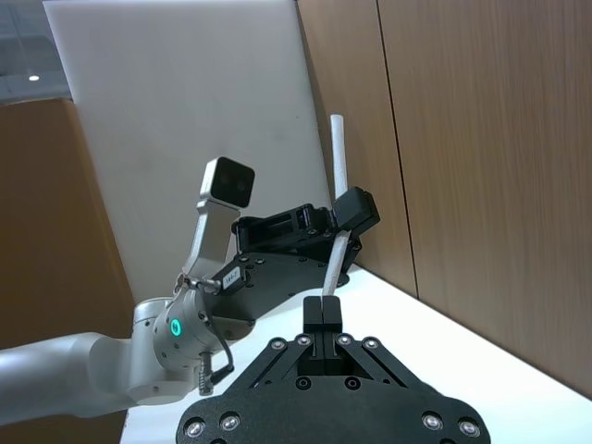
1. Can you tell me whether the point at [527, 149] or the point at [433, 209] is closer to the camera? Return JSON.
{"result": "point at [527, 149]"}
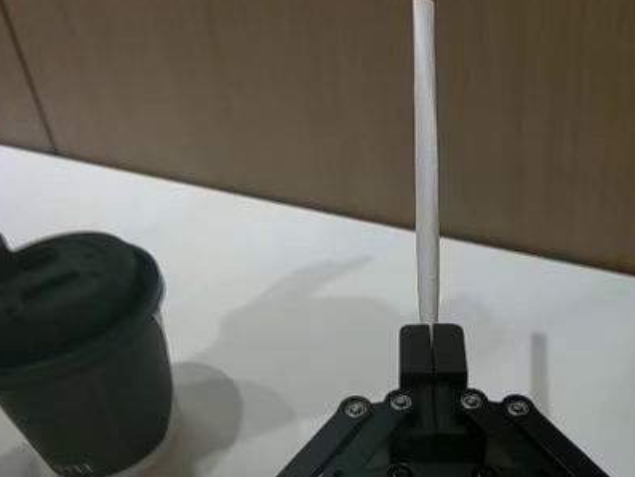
2. Can you tell me whether the point at [98, 168] or the point at [519, 415] is closer to the camera? Return JSON.
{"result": "point at [519, 415]"}
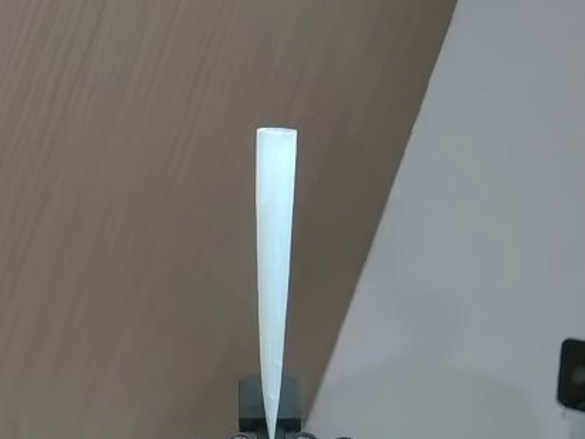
3. Can you tell me whether the point at [56, 84] or the point at [394, 395] is closer to the camera? Return JSON.
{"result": "point at [56, 84]"}
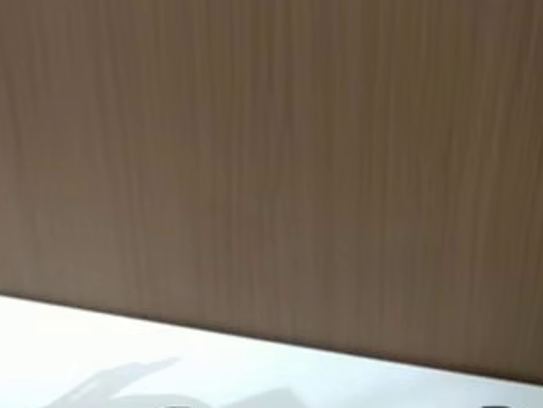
4. Can you tell me whether the point at [380, 50] or the point at [287, 320] is closer to the camera? Return JSON.
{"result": "point at [380, 50]"}
